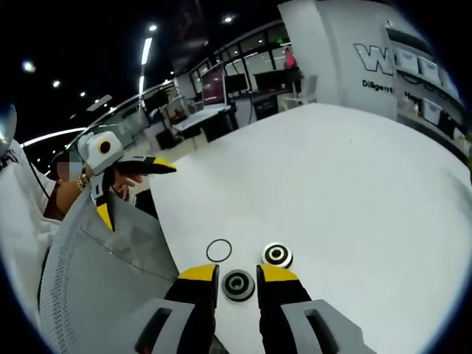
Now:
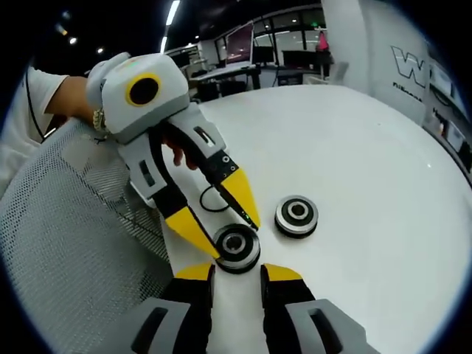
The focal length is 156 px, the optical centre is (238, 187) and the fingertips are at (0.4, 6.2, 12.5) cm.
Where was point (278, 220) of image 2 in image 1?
[263, 261]
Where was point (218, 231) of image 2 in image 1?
[224, 276]
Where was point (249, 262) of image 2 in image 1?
[247, 294]
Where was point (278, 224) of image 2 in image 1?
[264, 262]
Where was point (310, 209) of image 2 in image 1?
[285, 251]
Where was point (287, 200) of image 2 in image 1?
[268, 247]
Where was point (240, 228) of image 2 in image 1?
[239, 272]
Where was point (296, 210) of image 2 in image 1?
[275, 254]
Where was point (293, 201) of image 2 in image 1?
[273, 247]
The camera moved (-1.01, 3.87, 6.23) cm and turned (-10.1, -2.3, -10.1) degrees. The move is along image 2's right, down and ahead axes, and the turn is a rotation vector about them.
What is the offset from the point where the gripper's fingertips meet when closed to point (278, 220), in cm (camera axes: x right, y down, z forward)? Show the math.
Same point in image 1: (263, 261)
Lens distortion: small
With the camera's turn undone = (263, 261) rotated by (10.1, 2.3, 10.1) degrees = (257, 234)
Shift in x = 257 − 278 = -21 px
Pixels from centre = 257 − 238 = 19 px
Depth = (focal length × move right − pixels from centre × move ahead) / shift = (156 × (-1.01) − 19 × 6.23) / (-21) = (-157.56 − 118.37) / (-21) = -275.93 / (-21) = 13.1 cm
Right of the camera ≈ 3.5 cm
Down from the camera ≈ 2.9 cm
Offset = (right, down, depth) − fingertips = (3.5, 2.9, 13.1) − (0.4, 6.2, 12.5) = (3.1, -3.3, 0.6) cm
Would the fingertips close on that exact spot? no
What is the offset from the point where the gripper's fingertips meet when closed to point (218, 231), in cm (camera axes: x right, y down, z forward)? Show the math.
Same point in image 1: (224, 276)
Lens distortion: too large to triangulate
Depth by eye ≈ 13.3 cm
Right of the camera = (x − centre x) × depth / focal length = (218 − 238) × 13.3 / 156 = -1.7 cm
Down from the camera = (y − centre y) × depth / focal length = (231 − 187) × 13.3 / 156 = 3.8 cm
Offset = (right, down, depth) − fingertips = (-1.7, 3.8, 13.3) − (0.4, 6.2, 12.5) = (-2.1, -2.4, 0.8) cm
Would the fingertips close on that exact spot? no
